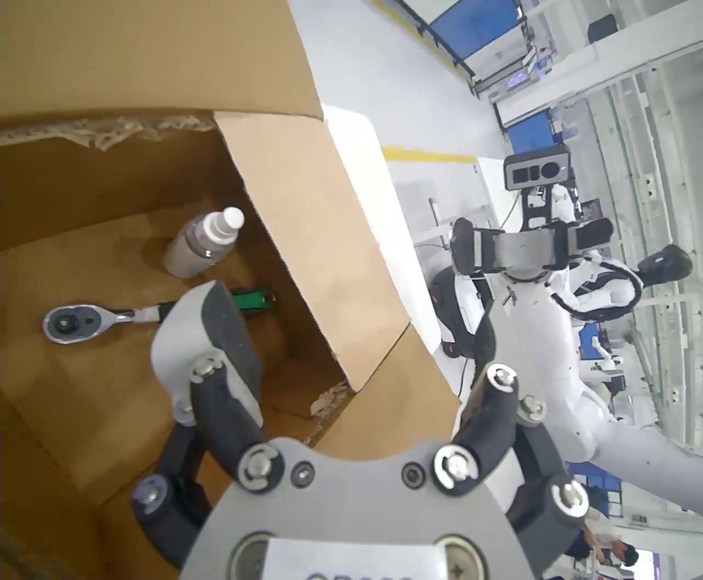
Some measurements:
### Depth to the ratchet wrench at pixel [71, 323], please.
I'd say 18.5 centimetres.

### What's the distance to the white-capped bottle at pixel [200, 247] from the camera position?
It's about 20.7 centimetres away.

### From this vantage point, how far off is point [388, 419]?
It's roughly 23.2 centimetres from the lens.

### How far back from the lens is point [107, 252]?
Looks like 23.1 centimetres.

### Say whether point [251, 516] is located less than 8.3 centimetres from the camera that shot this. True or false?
True

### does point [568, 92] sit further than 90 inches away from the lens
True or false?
True

